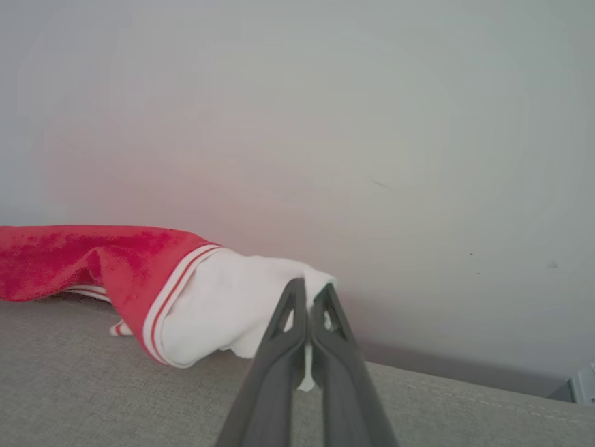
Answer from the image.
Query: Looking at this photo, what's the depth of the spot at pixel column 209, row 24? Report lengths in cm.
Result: 20.1cm
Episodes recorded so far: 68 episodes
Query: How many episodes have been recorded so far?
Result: 68 episodes
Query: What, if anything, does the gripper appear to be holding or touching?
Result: The gripper appears to be holding the white end of a red and white piece of fabric.
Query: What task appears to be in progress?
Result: Handling a cloth item
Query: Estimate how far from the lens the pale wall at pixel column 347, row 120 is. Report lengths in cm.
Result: 22.5cm
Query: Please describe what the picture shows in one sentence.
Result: A dark two-fingered gripper is positioned at the white end of a red and white cloth item lying on a grey surface in front of a pale wall.
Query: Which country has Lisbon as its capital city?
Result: Portugal
